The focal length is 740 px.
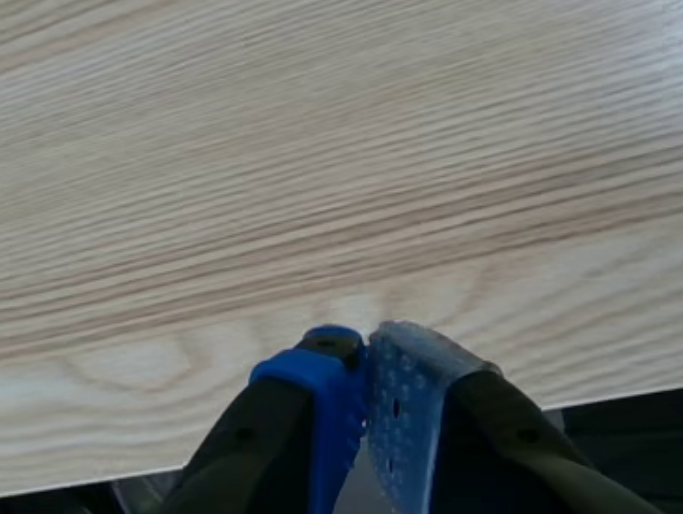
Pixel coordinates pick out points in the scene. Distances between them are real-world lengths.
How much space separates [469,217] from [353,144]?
3.4cm

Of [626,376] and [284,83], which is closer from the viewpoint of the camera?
[626,376]

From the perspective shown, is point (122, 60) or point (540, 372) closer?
point (540, 372)

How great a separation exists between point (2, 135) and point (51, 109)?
0.018m

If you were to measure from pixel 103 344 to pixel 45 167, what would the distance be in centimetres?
5.4

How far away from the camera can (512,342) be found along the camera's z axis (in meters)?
0.166

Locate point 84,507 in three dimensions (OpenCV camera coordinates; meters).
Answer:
(-0.324, 0.315, 0.887)

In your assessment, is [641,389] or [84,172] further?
[84,172]

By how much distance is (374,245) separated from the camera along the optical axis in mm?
178

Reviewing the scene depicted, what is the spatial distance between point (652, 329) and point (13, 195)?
17.1cm

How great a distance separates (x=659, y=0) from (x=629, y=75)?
0.058 feet

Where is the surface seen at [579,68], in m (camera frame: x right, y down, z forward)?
(0.053, -0.042, 0.172)

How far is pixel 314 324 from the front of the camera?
179 mm

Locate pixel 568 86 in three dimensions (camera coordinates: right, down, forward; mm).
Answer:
(51, -38, 172)

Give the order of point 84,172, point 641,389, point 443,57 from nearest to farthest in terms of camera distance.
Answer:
point 641,389, point 443,57, point 84,172

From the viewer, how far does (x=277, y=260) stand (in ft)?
0.604

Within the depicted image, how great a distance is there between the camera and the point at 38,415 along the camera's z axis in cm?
19.5

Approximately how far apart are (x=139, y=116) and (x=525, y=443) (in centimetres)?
15.1

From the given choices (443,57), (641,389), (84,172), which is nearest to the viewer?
(641,389)

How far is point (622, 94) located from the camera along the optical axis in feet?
0.554

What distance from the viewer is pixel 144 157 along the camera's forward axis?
19.8 centimetres

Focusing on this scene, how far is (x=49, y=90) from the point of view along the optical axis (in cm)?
21.0

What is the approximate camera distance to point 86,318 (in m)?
0.196
